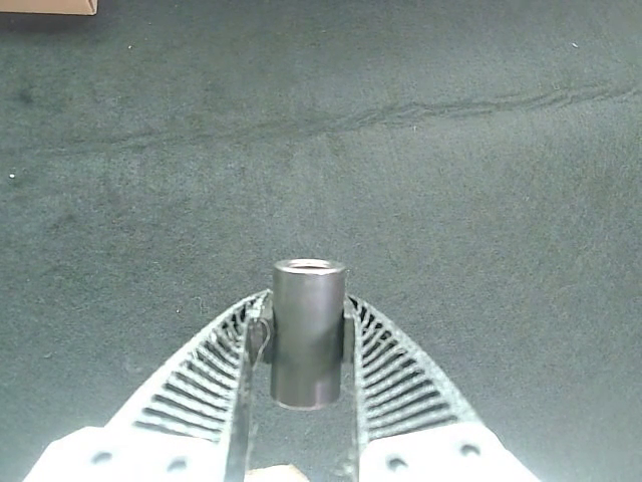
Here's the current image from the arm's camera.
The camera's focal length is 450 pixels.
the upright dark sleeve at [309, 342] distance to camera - 12 cm
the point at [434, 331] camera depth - 29 cm
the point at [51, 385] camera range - 25 cm
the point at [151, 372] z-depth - 26 cm
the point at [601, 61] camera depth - 40 cm
